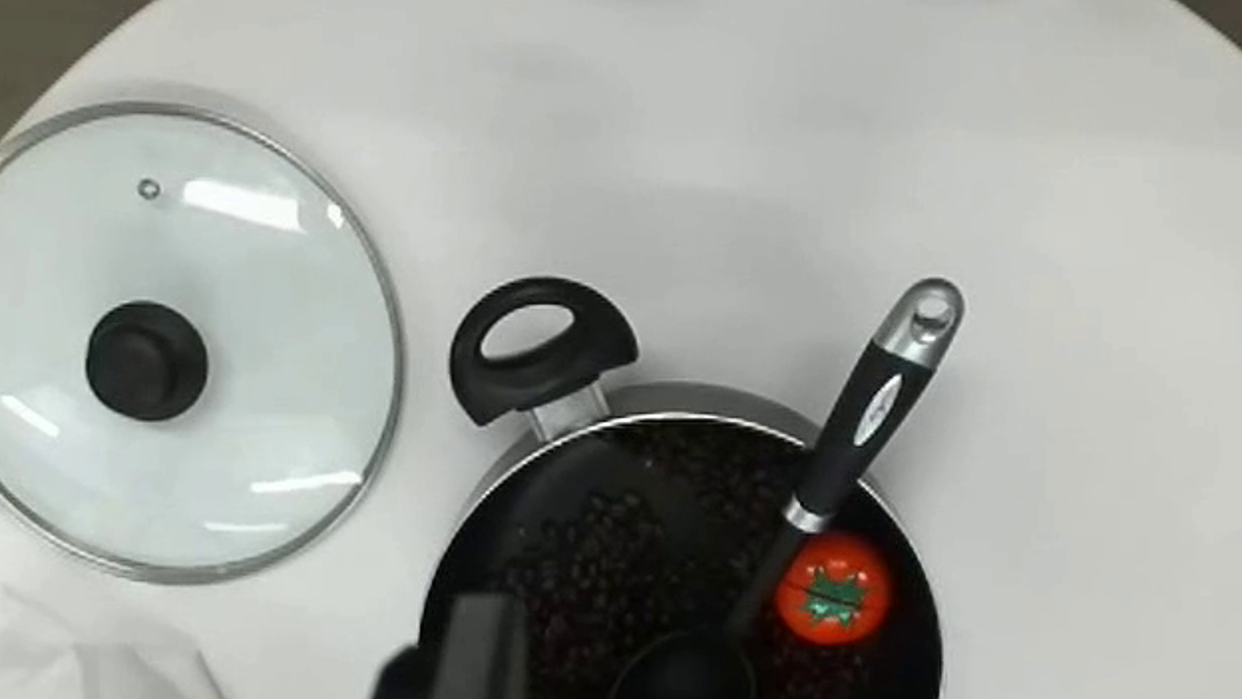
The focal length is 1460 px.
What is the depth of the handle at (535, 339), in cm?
65.9
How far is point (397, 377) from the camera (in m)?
0.761
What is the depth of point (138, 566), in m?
0.790
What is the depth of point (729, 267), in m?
0.738
